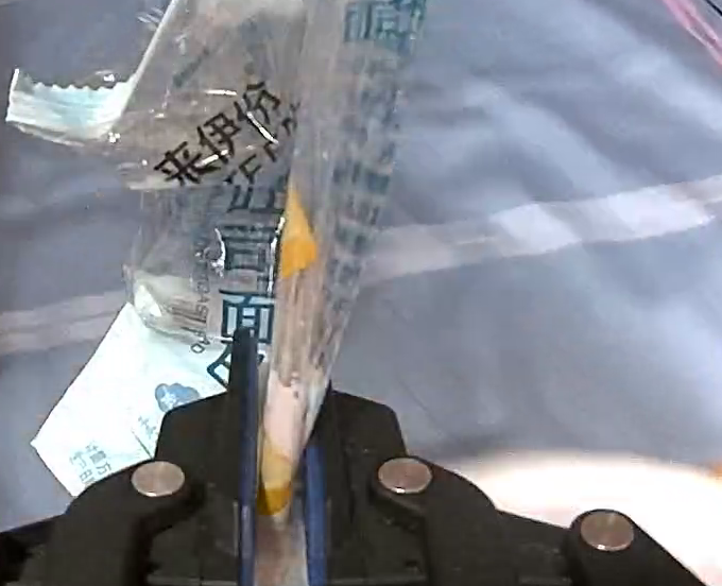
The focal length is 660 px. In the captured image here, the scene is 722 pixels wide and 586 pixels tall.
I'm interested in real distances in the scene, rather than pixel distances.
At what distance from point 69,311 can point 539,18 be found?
323 mm

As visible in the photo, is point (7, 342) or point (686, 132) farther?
point (686, 132)

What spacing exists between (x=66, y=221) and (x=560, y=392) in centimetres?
26.1

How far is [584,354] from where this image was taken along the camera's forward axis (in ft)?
0.931

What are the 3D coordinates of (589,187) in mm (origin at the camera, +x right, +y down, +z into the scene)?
(118, -51, 319)

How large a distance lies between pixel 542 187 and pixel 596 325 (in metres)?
0.077

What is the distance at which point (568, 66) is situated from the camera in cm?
35.4

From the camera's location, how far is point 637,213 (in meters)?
0.311

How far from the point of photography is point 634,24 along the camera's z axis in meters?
0.368

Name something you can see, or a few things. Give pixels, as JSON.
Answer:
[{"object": "slippery clear bag", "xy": [291, 89]}]

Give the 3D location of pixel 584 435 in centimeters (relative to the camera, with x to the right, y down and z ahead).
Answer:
(9.7, 6.4, 26.9)

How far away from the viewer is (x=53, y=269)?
31.1 centimetres

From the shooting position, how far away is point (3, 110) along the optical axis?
0.360 metres

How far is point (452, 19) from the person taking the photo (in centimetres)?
37.5

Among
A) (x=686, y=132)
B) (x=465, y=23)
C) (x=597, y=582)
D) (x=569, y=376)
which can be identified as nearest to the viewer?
(x=597, y=582)

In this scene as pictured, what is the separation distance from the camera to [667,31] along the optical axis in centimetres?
36.4

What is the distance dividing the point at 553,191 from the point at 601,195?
26mm

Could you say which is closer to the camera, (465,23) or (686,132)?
(686,132)
